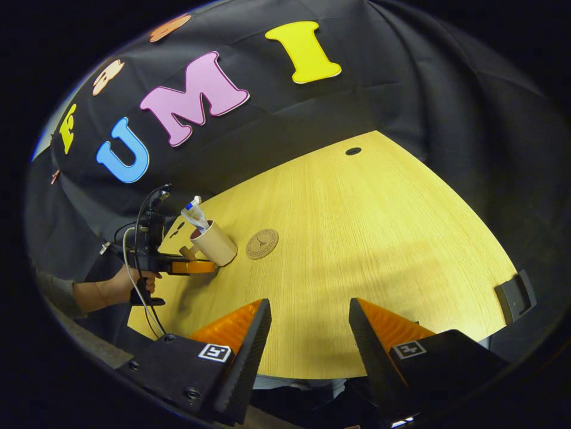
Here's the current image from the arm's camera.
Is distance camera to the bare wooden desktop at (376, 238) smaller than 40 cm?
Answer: yes
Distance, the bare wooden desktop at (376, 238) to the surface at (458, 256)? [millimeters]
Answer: 132 mm
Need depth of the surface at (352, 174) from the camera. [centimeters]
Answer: 43.7 cm
